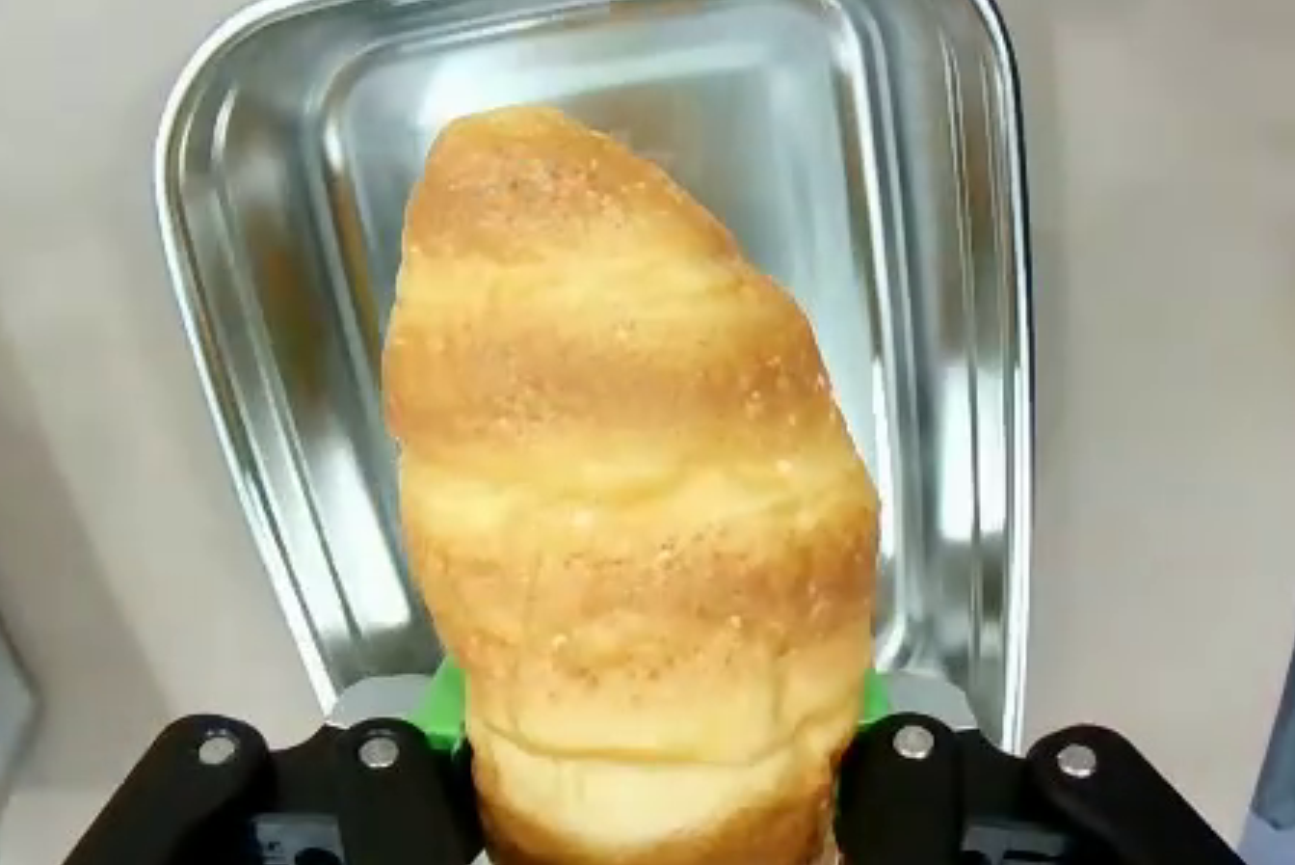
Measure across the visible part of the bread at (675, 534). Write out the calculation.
Actual span ≈ 4.8 cm
Edges: (410, 566), (878, 510)
Apparent span = √((878 − 410)² + (566 − 510)²) = 471 px
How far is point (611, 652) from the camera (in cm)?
9.2
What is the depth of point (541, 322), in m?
0.095
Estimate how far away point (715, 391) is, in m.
0.095
